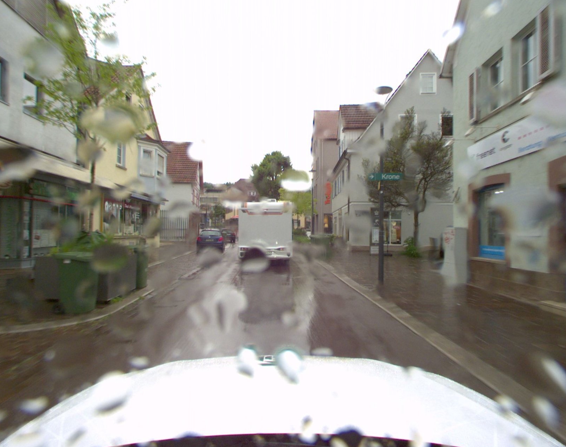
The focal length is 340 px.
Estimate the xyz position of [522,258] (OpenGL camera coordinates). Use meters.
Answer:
(4.82, -0.71, -7.14)

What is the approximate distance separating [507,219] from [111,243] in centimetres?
871

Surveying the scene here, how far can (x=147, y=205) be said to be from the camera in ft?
66.6

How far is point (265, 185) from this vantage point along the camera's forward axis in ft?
124

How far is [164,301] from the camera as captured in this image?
708 cm

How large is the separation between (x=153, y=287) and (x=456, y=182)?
8839mm

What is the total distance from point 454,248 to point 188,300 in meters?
6.99

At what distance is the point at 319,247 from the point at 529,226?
37.4 ft

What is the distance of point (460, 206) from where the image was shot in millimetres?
9784

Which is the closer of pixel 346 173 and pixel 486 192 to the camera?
pixel 486 192

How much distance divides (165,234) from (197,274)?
23.1 metres

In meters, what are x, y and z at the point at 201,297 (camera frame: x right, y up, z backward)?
(-1.81, -1.59, -7.36)

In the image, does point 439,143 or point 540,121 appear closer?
point 540,121

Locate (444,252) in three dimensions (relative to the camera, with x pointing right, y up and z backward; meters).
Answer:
(4.56, -0.82, -9.95)

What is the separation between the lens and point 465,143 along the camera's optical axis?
9566 millimetres

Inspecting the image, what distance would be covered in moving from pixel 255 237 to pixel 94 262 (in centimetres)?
798

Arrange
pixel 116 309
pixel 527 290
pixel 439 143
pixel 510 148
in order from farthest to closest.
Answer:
pixel 439 143, pixel 510 148, pixel 527 290, pixel 116 309

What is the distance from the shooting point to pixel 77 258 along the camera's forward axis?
5.80 metres

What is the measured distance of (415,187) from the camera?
18.2 meters

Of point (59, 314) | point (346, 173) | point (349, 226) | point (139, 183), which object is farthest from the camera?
point (346, 173)

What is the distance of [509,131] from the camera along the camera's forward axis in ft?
24.9

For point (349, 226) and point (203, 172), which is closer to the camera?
point (349, 226)

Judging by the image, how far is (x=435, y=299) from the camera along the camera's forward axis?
279 inches
